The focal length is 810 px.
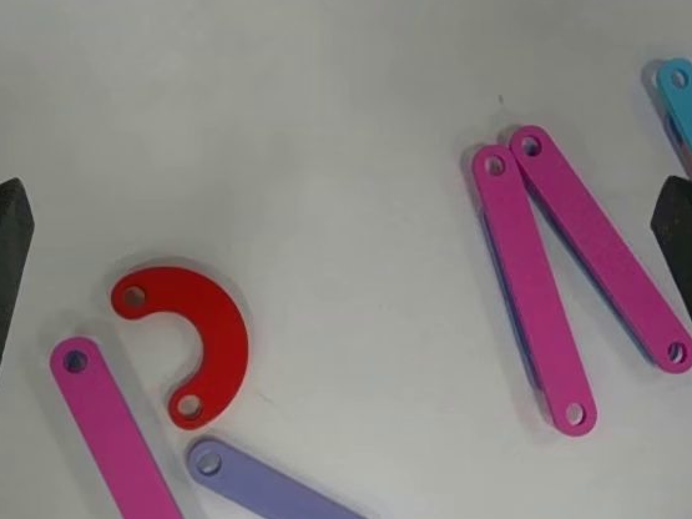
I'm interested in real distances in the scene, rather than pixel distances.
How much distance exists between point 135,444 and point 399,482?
112mm

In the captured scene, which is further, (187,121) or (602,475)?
(602,475)

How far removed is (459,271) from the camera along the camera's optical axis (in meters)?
0.360

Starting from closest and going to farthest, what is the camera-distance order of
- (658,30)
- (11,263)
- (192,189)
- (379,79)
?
(11,263) → (192,189) → (379,79) → (658,30)

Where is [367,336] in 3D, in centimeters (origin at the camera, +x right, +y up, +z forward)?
(0.8, -3.3, 34.8)

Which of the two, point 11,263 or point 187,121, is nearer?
point 11,263

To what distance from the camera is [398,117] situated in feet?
1.185

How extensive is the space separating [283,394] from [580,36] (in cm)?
21.7

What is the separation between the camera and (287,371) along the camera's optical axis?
339 mm

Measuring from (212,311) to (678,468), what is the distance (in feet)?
0.722

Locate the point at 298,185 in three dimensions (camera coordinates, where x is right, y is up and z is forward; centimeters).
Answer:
(-2.1, 3.2, 34.8)

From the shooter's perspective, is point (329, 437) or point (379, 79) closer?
point (329, 437)

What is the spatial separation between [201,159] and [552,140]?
0.529ft

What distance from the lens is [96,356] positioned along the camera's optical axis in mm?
311

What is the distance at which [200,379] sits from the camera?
325 mm

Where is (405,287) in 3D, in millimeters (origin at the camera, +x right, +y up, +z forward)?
(25, -12, 354)

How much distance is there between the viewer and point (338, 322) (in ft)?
1.134

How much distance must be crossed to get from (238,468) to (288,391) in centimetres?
3.7

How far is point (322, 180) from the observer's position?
0.351 m

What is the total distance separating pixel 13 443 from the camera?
1.021 ft

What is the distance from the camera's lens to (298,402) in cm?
33.8

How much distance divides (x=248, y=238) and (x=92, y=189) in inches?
2.70

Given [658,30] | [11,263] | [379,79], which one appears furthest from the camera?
[658,30]
